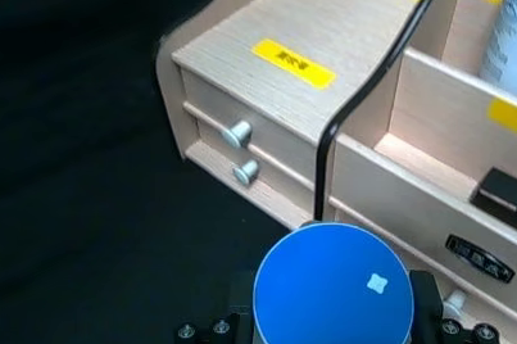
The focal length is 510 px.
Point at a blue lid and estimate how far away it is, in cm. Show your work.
Position in the image: (332, 304)
Endpoints: (253, 302), (412, 302)
Size in pixels = 412 − 253 = 159 px
Real size ≈ 4.6 cm
Depth = focal length × real size / size in pixels = 510 × 4.6 / 159 = 14.8 cm
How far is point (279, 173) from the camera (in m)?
0.291
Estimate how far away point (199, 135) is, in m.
0.333
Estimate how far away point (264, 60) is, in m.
0.276
